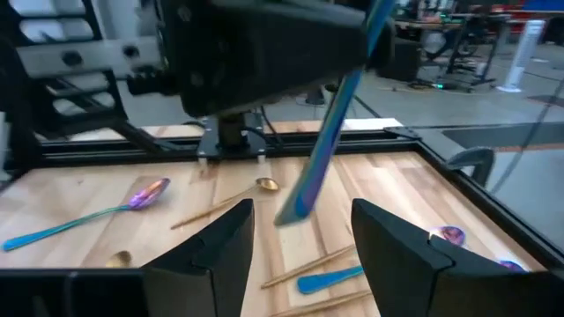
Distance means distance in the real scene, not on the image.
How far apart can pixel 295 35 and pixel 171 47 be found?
0.053 m

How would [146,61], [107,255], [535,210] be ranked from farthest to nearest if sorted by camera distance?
[535,210] > [107,255] > [146,61]

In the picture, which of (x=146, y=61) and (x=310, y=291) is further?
(x=310, y=291)

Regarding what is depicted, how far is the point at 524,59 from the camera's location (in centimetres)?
368.6

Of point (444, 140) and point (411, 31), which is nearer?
point (444, 140)

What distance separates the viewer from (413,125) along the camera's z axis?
2853mm

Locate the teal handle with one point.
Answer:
(328, 132)

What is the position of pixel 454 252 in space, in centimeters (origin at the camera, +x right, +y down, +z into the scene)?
(4.1, 2.2, 6.6)

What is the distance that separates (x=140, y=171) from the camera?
0.511 m

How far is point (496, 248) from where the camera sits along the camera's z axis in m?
0.351

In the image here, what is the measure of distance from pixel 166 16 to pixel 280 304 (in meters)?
0.271

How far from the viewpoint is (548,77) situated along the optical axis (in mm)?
4108

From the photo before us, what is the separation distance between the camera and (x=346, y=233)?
37.5 centimetres

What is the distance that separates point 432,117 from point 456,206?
2997 millimetres

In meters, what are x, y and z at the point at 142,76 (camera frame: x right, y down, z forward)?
(-0.062, -0.038, 0.127)

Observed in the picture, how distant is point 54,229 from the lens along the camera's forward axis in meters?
0.377

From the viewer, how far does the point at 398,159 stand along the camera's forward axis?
1.813 feet

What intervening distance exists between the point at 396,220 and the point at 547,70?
5.915m
